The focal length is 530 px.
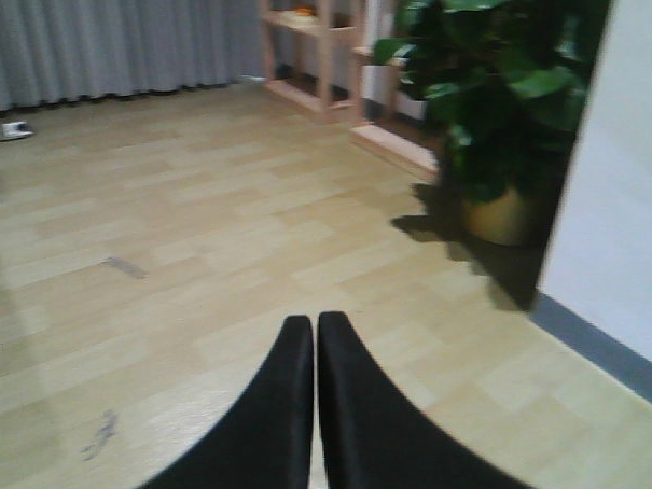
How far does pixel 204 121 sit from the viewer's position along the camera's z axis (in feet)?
8.605

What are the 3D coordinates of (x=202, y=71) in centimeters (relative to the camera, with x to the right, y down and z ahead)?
(-77.9, -108.9, 329.3)

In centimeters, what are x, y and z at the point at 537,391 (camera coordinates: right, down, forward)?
(52.2, 36.3, 136.8)

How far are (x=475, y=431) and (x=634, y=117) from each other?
0.773 m

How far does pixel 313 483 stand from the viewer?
1.129 meters

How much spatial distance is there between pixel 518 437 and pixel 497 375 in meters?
0.189

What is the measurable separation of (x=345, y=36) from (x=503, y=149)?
139.4 cm

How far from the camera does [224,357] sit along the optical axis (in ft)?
4.577

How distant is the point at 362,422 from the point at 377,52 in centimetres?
167.9

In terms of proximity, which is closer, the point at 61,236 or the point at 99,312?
the point at 99,312

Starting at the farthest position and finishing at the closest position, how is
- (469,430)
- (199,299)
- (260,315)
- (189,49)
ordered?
(189,49)
(260,315)
(199,299)
(469,430)

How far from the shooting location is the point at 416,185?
7.647 feet

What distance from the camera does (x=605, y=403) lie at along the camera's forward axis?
1341mm

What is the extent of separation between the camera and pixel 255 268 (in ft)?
5.701

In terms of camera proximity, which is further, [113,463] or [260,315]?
[260,315]

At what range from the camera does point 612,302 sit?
1.358 metres

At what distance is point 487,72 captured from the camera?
5.044 feet

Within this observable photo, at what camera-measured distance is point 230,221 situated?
5.789 feet

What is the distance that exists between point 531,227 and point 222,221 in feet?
3.413

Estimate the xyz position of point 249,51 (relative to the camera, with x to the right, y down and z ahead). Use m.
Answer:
(-0.501, -1.270, 3.436)

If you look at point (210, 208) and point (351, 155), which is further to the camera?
point (351, 155)

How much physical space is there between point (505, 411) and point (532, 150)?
0.771 m

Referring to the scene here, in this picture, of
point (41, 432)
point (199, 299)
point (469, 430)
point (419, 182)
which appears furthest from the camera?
point (419, 182)
